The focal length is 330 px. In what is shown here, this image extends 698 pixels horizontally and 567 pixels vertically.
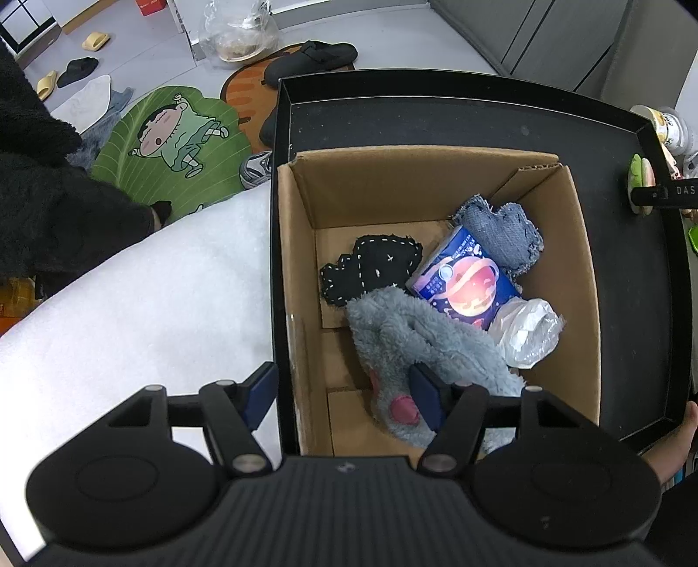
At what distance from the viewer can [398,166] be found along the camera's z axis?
153 mm

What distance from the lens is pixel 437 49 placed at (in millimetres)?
842

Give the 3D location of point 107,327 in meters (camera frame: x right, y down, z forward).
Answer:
(-0.204, 0.032, 0.226)

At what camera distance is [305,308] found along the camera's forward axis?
154 millimetres

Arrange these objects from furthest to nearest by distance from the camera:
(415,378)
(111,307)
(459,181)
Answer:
(111,307) > (459,181) > (415,378)

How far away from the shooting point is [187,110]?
0.772 meters

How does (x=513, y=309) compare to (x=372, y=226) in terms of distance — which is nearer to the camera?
(x=513, y=309)

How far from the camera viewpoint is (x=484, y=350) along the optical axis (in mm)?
162

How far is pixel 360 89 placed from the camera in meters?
0.246

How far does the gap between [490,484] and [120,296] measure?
0.938 feet

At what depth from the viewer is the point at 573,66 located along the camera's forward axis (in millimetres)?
562

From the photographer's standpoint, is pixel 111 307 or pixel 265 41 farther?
pixel 265 41

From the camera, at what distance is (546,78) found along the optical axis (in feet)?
2.239

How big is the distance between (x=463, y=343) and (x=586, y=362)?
0.245 feet

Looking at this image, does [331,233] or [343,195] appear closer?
[343,195]

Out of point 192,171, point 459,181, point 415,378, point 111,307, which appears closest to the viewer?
point 415,378

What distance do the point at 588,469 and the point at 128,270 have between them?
1.009 ft

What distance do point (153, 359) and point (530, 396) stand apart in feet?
0.821

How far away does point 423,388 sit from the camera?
0.118 metres

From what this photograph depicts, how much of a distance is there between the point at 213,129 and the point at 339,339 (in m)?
0.799

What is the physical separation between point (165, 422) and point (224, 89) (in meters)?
1.004

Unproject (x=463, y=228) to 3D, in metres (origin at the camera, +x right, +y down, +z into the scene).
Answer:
(0.074, -0.039, 0.191)

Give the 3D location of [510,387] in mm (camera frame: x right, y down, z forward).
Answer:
(91, 53, 155)
